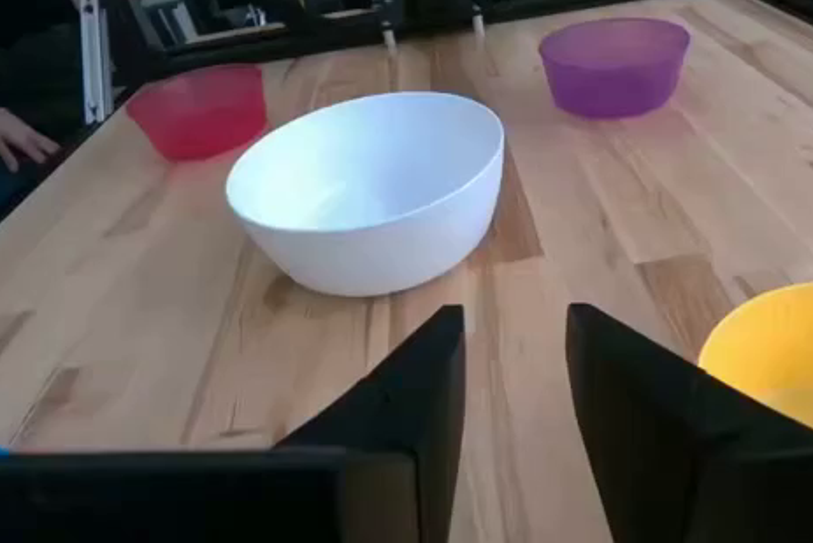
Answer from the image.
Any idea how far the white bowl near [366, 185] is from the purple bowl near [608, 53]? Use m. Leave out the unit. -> 0.243
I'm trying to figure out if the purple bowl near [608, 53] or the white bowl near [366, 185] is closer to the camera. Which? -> white bowl
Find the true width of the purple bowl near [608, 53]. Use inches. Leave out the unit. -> 4.0
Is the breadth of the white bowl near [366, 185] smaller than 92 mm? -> Nope
